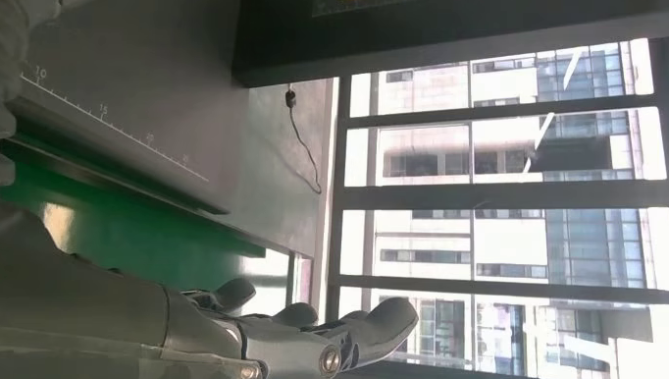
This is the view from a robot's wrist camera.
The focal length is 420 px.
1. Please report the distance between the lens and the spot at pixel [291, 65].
43.6 centimetres.
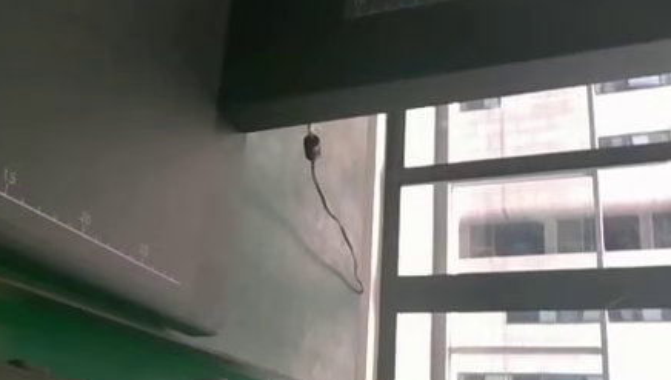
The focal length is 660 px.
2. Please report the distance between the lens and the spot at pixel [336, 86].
42.7 centimetres.
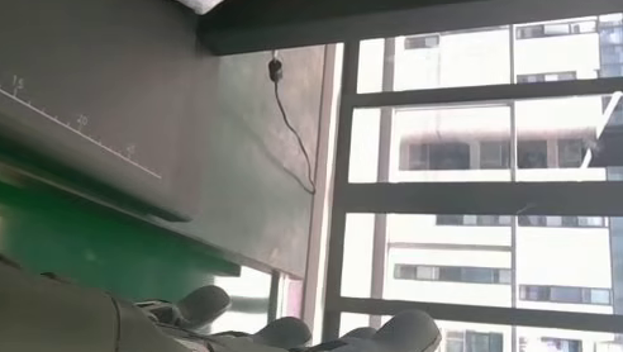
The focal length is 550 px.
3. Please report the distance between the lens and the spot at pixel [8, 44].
26.9 centimetres.
